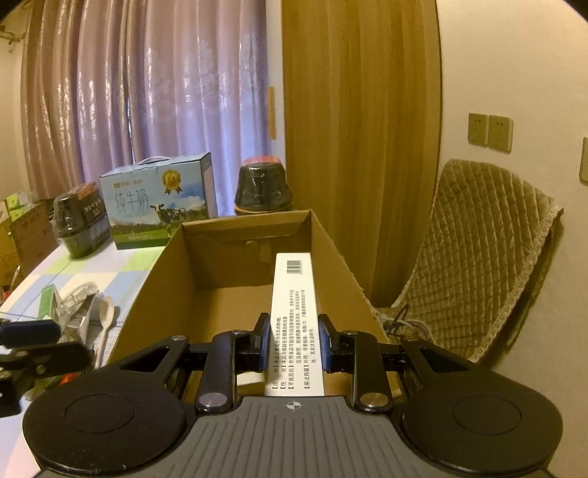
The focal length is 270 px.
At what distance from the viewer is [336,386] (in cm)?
26.4

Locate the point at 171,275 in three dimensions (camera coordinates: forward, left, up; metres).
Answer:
(0.348, 0.165, -0.029)

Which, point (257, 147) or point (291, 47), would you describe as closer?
point (291, 47)

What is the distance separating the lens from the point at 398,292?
1.020 metres

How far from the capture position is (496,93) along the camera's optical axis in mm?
460

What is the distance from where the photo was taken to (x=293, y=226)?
17.26 inches

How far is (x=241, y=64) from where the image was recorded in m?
1.216

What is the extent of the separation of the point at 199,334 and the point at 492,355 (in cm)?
72.7

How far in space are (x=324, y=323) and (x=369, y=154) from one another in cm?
74.6

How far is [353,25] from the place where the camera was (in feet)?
1.853

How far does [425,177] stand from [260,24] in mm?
1229

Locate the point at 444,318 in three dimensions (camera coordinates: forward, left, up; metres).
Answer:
(0.686, -0.432, -0.183)

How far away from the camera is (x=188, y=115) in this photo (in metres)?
1.336

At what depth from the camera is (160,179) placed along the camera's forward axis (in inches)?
21.92

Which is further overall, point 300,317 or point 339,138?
point 339,138

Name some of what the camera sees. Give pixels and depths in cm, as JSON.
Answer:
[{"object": "box", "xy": [157, 279], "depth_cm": 29.9}, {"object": "long white carton", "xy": [294, 313], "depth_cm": 14.1}]

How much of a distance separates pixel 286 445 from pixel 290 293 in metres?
0.114

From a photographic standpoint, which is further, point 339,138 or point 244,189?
point 339,138
